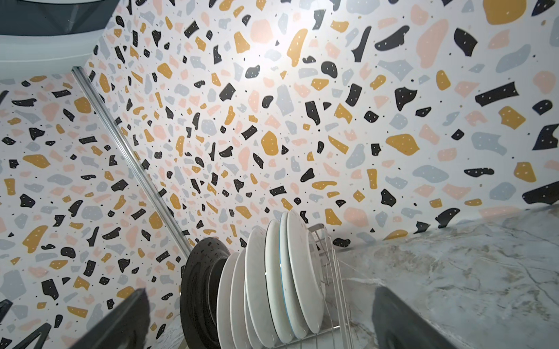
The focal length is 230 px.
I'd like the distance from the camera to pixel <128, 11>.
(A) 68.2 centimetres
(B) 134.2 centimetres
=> A
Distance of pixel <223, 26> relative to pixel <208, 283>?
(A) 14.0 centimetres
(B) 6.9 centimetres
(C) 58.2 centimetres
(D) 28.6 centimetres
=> C
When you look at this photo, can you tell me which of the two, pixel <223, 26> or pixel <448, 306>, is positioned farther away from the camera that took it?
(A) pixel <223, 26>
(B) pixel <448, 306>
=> A
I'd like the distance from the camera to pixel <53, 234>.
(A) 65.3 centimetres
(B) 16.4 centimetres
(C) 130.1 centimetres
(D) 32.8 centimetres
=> A
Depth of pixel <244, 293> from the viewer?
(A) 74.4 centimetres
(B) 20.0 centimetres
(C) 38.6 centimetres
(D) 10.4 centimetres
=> C
